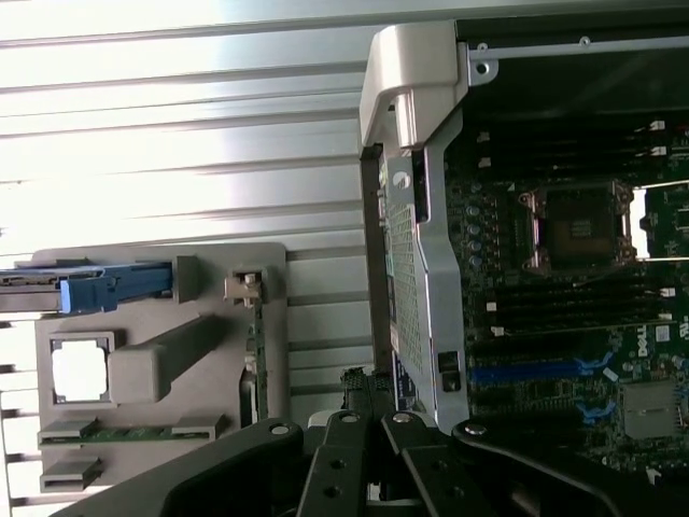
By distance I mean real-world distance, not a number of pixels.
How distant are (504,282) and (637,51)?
19.0 centimetres

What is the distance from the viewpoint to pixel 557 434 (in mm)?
358

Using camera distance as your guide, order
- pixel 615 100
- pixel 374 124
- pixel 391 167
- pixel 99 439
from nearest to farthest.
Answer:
pixel 391 167
pixel 374 124
pixel 615 100
pixel 99 439

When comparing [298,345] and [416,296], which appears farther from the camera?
[298,345]

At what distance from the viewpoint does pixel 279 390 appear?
14.47 inches

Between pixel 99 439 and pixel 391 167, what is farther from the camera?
pixel 99 439

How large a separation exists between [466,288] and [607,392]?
0.153m

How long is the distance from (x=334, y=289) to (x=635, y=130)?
0.933 feet

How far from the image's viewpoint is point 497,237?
34.8 cm

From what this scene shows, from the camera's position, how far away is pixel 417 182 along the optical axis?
0.220 metres

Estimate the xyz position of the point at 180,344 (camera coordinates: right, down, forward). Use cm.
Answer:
(-10.5, 5.2, 27.1)

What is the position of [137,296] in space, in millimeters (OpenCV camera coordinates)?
(-137, 22, 280)

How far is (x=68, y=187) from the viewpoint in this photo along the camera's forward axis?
370 millimetres

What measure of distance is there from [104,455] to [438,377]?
1.056 feet

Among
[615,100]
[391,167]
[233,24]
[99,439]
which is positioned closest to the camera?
[391,167]

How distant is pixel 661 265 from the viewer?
0.356m

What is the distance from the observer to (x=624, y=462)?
36.2cm

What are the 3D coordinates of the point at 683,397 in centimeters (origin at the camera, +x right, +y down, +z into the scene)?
(29.2, 11.5, 36.0)

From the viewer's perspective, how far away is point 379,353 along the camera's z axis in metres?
0.358

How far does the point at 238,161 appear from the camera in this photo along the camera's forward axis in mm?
368

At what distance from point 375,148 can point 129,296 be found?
0.199 metres

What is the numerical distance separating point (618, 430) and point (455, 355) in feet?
0.844
